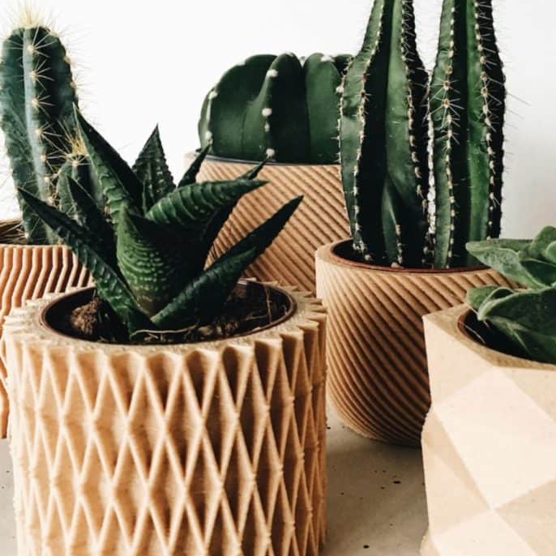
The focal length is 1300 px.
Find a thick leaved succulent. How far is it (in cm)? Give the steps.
Position in the image: (155, 235)
Endpoints: (23, 190), (237, 280)
Size in the image = sqrt((237 - 23)^2 + (280 - 190)^2) = 232 px
True size: about 9.0 cm
Distance = focal length * true size / size in the image = 1300 * 9.0 / 232 = 50.4 cm
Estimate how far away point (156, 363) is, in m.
0.47
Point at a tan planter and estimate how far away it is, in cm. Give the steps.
Position in the image: (384, 339)
Endpoints: (376, 438), (389, 269)
Size in the image = sqrt((389 - 376)^2 + (438 - 269)^2) = 169 px
True size: about 7.6 cm
Distance = focal length * true size / size in the image = 1300 * 7.6 / 169 = 58.5 cm
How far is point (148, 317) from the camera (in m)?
0.51
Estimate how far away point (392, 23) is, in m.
0.58
